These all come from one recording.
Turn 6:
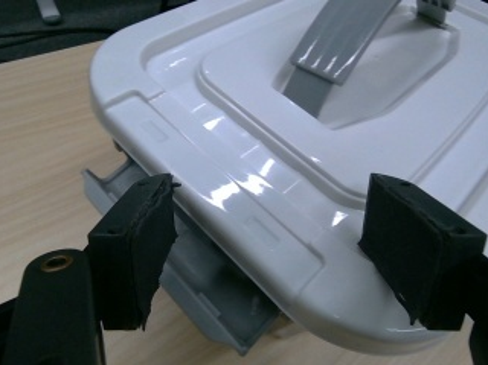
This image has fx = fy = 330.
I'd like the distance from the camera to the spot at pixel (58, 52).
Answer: About 34.3 centimeters
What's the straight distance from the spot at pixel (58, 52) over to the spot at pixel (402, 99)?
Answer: About 33.6 centimeters
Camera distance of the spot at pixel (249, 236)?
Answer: About 9.6 centimeters
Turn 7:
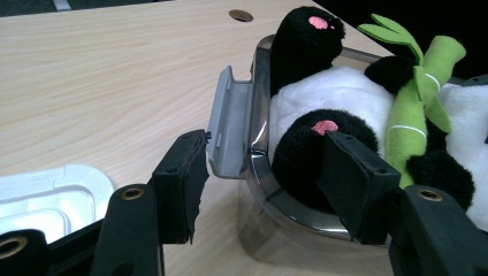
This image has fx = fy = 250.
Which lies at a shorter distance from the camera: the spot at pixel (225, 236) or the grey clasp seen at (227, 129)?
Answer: The grey clasp seen at (227, 129)
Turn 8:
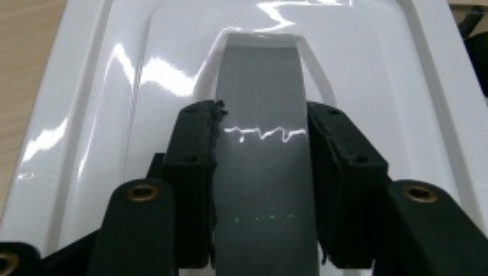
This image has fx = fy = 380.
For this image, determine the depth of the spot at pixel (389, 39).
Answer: About 16.7 centimeters
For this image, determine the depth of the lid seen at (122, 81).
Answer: About 15.0 centimeters
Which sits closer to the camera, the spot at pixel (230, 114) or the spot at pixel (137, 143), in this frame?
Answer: The spot at pixel (230, 114)
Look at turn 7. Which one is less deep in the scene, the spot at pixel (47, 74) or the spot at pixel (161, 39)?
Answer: The spot at pixel (47, 74)
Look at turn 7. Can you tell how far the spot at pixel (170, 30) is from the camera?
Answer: About 40.7 centimeters
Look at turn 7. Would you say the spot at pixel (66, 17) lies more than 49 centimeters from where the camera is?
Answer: No
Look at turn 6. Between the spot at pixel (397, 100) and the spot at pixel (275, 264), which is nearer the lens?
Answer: The spot at pixel (275, 264)
